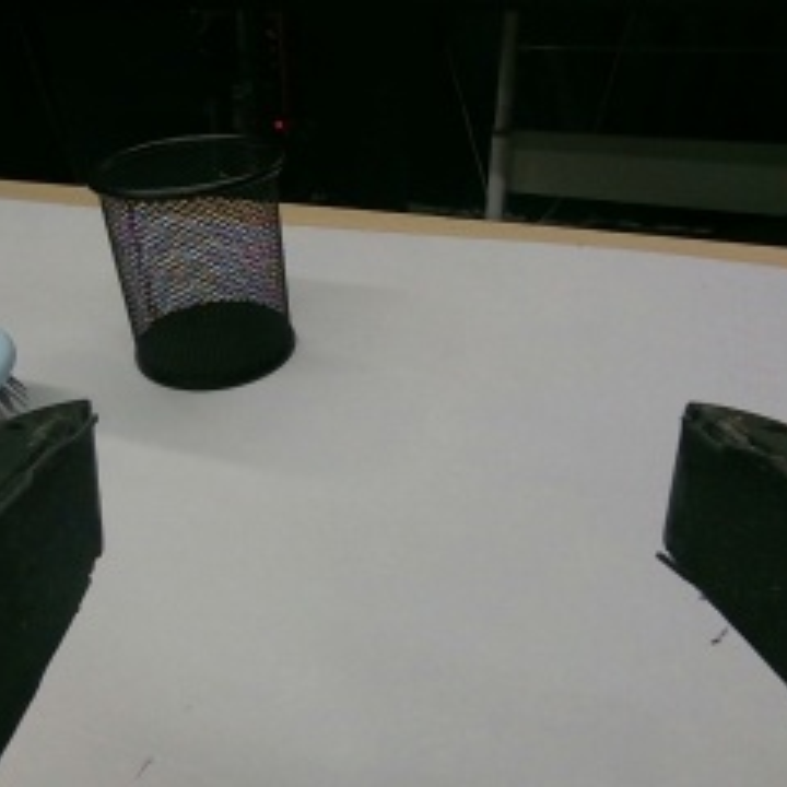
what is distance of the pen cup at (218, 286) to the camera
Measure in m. 0.316 metres.
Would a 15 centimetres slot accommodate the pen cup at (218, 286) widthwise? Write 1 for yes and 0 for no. 1
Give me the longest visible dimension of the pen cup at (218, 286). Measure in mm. 123 millimetres.
